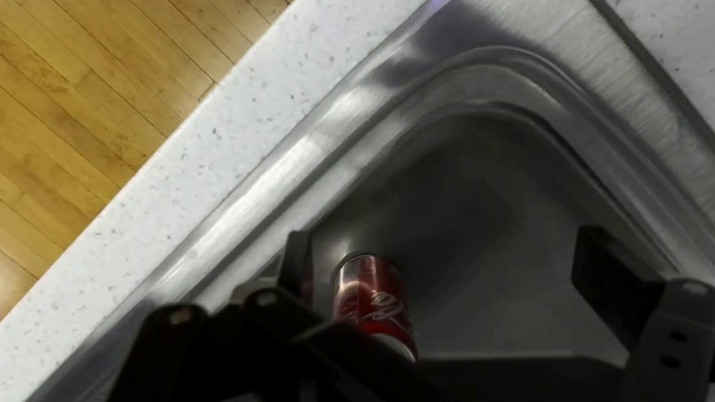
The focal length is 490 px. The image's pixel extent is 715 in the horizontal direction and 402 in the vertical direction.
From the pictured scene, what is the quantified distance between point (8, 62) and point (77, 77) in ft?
0.482

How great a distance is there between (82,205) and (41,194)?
9.6cm

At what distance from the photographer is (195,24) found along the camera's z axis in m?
1.023

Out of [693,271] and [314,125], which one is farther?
[693,271]

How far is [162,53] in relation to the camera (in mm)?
1044

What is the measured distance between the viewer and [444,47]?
21.4 cm

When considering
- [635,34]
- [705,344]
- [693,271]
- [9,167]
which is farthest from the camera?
[9,167]

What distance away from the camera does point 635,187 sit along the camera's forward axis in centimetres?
23.6

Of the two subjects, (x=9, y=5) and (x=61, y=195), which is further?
(x=61, y=195)

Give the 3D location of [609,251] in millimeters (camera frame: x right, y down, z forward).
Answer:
(71, 14, 139)

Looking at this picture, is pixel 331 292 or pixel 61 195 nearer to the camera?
pixel 331 292

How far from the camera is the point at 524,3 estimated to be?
20.6 cm

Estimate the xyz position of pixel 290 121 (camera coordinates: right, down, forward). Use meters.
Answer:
(-0.032, -0.038, 0.229)

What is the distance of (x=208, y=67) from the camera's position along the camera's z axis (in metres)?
1.057

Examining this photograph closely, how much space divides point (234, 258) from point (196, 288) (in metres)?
0.026

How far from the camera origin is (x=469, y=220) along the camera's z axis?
1.248ft

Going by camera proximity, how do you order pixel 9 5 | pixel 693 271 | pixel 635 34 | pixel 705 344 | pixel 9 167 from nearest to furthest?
pixel 705 344 < pixel 635 34 < pixel 693 271 < pixel 9 5 < pixel 9 167

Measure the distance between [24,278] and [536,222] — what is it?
131.8 centimetres

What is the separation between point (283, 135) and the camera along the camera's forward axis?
231 mm

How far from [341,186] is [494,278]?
0.684ft

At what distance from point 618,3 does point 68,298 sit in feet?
1.003

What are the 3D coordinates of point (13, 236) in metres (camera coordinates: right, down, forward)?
(-0.847, 0.086, 1.190)

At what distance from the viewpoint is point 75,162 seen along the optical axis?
3.703 ft
